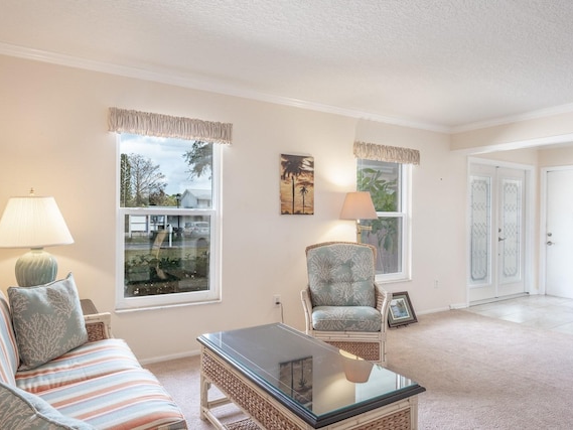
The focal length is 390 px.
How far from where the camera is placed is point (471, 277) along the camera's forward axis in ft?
18.6

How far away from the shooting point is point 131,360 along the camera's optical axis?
2.12 meters

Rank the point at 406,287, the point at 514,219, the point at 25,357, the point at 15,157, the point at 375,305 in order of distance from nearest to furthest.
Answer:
the point at 25,357, the point at 15,157, the point at 375,305, the point at 406,287, the point at 514,219

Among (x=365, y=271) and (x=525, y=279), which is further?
(x=525, y=279)

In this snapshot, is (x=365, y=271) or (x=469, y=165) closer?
(x=365, y=271)

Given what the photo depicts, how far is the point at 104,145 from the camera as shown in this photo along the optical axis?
3.15 m

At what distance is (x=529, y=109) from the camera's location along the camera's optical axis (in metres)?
4.30

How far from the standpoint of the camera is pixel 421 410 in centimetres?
253

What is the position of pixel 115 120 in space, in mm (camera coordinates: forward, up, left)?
(3114, 745, 1347)

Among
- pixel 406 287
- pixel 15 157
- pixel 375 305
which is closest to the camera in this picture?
pixel 15 157

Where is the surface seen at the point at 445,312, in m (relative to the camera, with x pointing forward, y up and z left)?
(5.07, -1.26, -2.05)

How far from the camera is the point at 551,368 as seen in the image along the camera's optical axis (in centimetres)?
326

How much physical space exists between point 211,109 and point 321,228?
5.44ft

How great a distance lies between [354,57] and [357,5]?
0.74m

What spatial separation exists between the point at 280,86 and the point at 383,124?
63.4 inches

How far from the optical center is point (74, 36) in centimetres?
268

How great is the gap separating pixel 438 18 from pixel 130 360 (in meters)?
2.61

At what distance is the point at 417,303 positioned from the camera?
495 cm

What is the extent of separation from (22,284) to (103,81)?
5.38ft

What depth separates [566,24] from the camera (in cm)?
240

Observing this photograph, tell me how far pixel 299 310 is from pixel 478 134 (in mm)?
3171

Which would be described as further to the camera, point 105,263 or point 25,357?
point 105,263

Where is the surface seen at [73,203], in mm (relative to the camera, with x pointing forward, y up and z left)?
(3038, 85, 1638)
